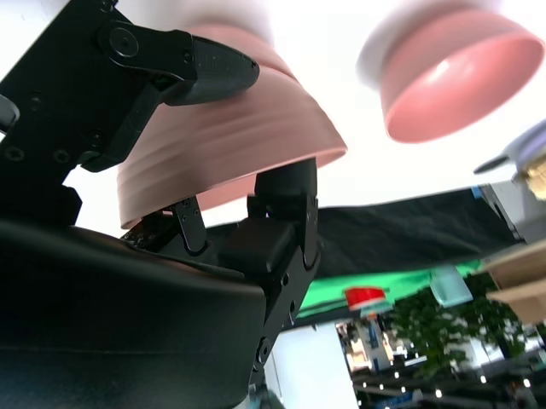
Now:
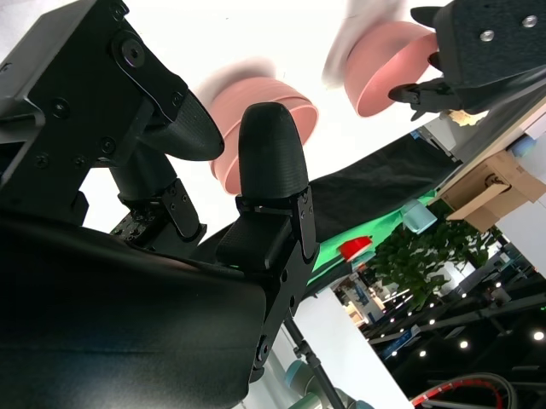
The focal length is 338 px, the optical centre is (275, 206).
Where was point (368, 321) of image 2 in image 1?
[371, 366]
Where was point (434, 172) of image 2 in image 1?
[485, 242]
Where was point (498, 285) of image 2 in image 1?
[527, 383]
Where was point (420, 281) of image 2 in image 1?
[437, 349]
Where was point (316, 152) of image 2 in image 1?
[337, 173]
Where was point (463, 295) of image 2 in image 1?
[482, 379]
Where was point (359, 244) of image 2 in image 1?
[370, 294]
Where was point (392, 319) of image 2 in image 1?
[396, 374]
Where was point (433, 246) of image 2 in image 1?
[464, 317]
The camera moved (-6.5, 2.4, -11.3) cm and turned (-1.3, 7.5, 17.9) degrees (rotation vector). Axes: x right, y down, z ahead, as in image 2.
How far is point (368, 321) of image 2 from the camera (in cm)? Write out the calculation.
Same point in image 1: (371, 366)
Lens distortion: small
Without the rotation = (371, 366) rotated by (1.3, -7.5, -17.9) degrees = (366, 323)
Disparity in x = 366 - 368 = -2 px, too small to triangulate
Depth ~ 541.3 cm
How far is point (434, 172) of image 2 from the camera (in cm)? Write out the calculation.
Same point in image 1: (485, 242)
Lens distortion: small
Without the rotation = (485, 242) rotated by (1.3, -7.5, -17.9) degrees = (428, 177)
Disparity in x = 428 - 434 = -6 px, too small to triangulate
Depth ~ 100.3 cm
